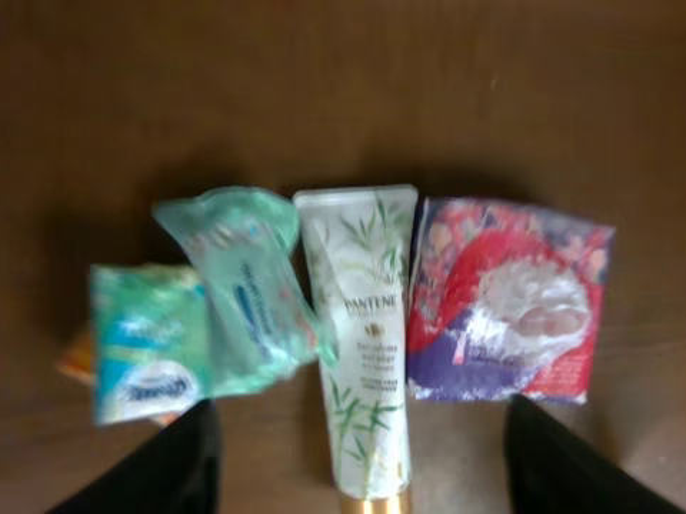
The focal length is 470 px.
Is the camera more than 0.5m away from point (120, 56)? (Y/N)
N
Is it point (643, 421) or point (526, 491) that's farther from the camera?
point (643, 421)
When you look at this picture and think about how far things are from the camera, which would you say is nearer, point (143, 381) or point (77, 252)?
point (143, 381)
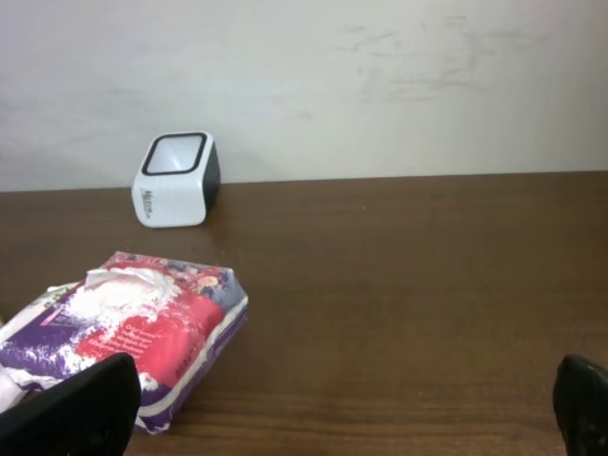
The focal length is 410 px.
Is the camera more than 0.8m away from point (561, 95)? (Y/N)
N
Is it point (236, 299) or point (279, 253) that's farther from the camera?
point (279, 253)
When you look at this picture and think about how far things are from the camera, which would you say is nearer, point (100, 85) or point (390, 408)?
point (390, 408)
